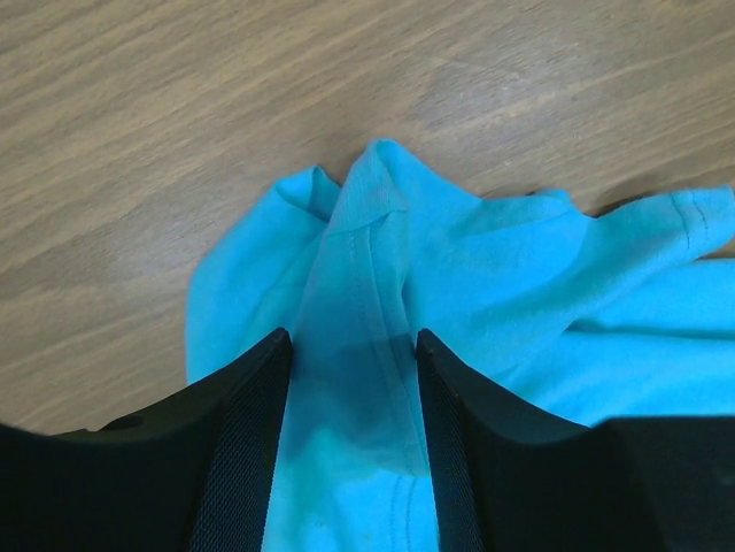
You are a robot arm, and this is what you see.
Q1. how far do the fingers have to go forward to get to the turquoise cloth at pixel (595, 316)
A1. Close to 23 mm.

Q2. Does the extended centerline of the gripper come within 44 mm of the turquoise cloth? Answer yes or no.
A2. No.

